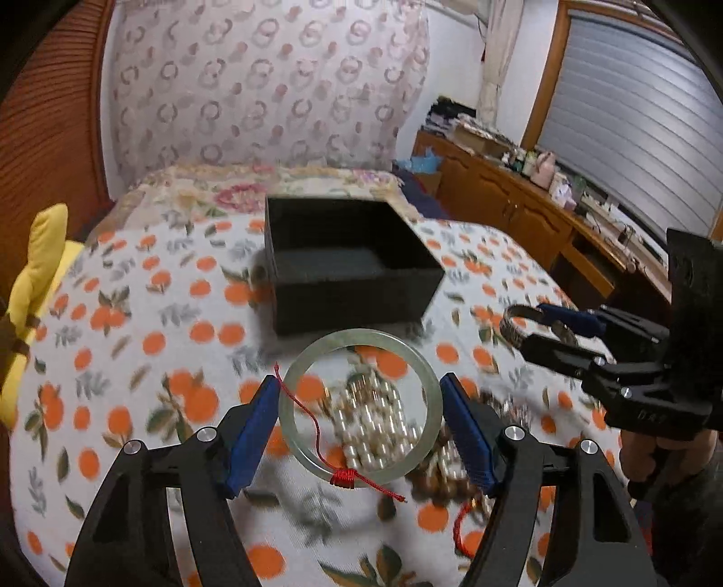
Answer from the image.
The estimated distance from the spot at pixel (329, 123) to the orange-patterned bedspread near (136, 316) is 205 centimeters.
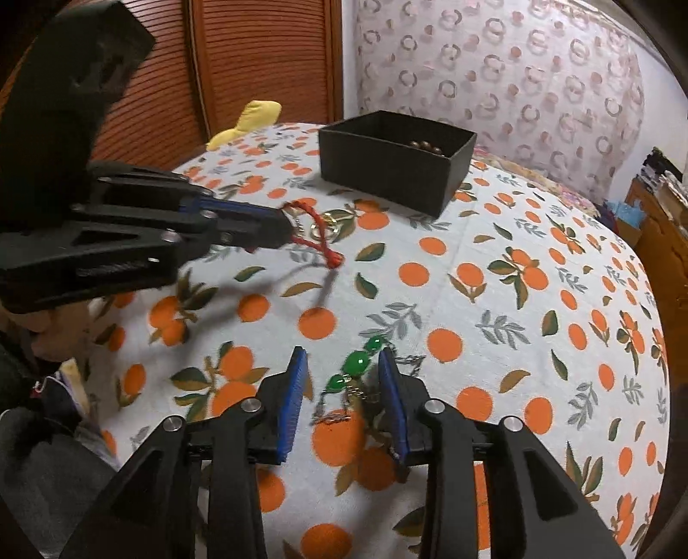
The estimated distance from the spot at pixel (231, 374) to the spot at pixel (238, 173) is 26 centimeters.
